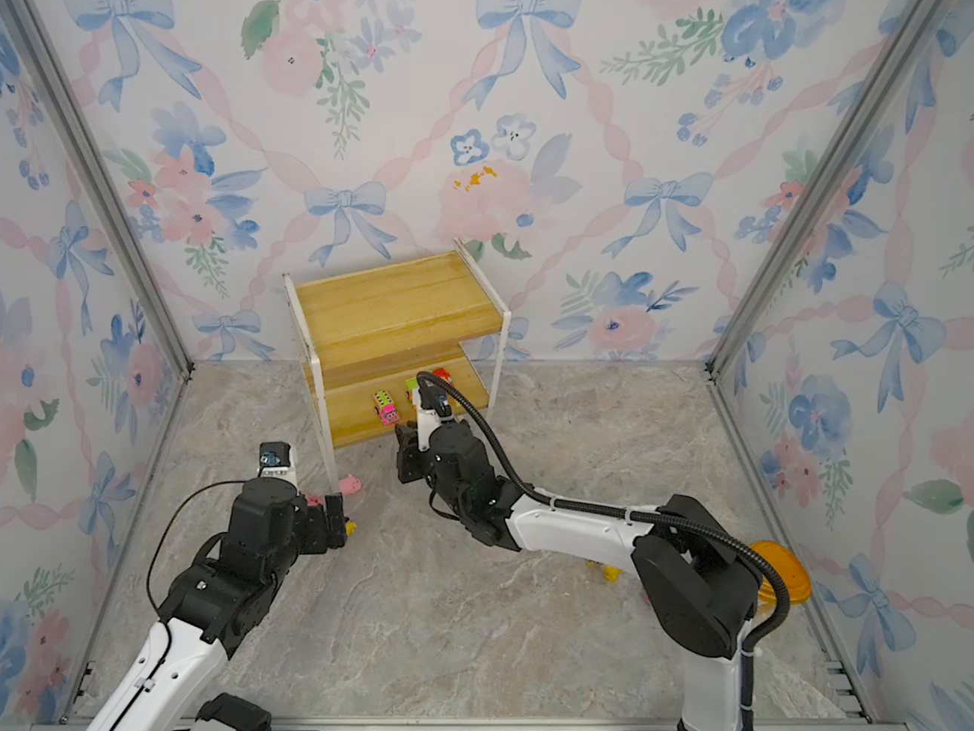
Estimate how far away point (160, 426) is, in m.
1.194
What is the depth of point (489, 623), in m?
0.883
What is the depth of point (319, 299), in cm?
87.2
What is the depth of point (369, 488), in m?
1.037
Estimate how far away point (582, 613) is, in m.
0.892
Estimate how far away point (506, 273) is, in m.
1.084
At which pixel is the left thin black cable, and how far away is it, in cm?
(169, 634), 49.7 cm
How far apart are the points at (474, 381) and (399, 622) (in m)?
0.423
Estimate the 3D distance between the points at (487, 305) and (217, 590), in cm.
55.2
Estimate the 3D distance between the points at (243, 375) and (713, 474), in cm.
97.3
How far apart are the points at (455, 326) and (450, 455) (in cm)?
23.0
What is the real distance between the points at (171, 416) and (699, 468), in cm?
108.4
